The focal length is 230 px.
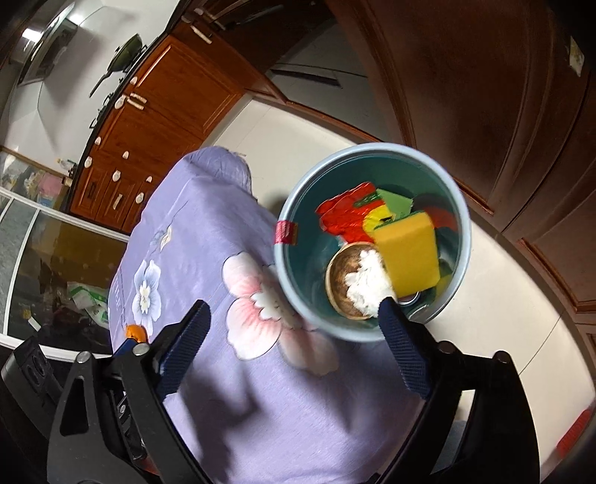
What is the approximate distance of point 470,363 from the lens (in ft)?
0.187

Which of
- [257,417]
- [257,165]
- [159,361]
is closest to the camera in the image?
[159,361]

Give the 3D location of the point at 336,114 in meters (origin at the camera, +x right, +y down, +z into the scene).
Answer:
(0.140, -0.421, 0.679)

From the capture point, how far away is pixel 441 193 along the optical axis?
222 millimetres

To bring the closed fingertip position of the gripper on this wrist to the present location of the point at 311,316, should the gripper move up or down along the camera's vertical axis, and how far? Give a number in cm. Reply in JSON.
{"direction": "down", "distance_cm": 4.7}

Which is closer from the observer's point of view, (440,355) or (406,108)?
(440,355)

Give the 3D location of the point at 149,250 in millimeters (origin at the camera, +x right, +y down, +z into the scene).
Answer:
(-301, 22, 405)

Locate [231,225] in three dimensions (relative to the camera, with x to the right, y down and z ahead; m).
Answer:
(-0.086, -0.019, 0.304)

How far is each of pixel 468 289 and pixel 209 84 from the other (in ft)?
5.041

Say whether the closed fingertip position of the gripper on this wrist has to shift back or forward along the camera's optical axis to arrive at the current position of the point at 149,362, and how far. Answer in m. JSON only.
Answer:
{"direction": "back", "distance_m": 0.065}

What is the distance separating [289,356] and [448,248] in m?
0.225

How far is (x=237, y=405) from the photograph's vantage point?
198 millimetres

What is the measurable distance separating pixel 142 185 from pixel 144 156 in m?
0.197

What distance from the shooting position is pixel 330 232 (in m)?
0.284

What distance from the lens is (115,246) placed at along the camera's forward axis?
127.7cm

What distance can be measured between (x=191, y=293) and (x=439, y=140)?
1.696 ft

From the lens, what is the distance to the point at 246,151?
1.146m

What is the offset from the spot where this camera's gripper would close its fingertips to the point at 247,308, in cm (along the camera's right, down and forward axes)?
(-4.9, 3.3, 9.6)

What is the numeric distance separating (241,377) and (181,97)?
54.53 inches

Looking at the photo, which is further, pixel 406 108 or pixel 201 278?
pixel 406 108

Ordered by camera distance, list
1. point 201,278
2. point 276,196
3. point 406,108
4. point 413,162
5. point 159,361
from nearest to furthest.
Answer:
point 159,361, point 413,162, point 201,278, point 406,108, point 276,196

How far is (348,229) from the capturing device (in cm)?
28.8

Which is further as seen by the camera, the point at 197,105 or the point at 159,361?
the point at 197,105

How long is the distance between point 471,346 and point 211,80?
1.665 metres

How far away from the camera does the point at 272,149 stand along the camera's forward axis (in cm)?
103.5

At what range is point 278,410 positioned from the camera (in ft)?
0.570

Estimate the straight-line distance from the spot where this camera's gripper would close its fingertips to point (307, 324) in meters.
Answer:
0.127
